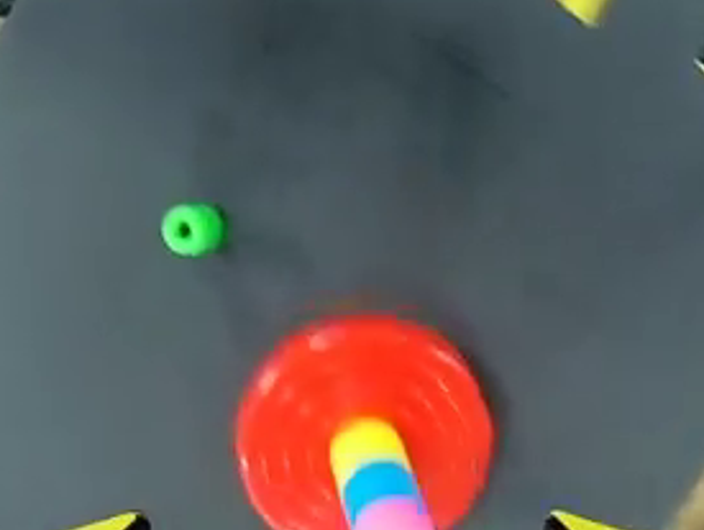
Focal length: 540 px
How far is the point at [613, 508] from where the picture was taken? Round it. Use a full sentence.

Looking through the camera, the point at [613, 508] is about 37 cm away.

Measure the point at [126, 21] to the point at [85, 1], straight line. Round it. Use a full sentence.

The distance of the point at [126, 21] from the point at [85, 1] is about 4 cm.

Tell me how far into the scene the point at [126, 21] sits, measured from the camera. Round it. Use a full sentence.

The range from the camera to the point at [126, 21] is 32 cm.

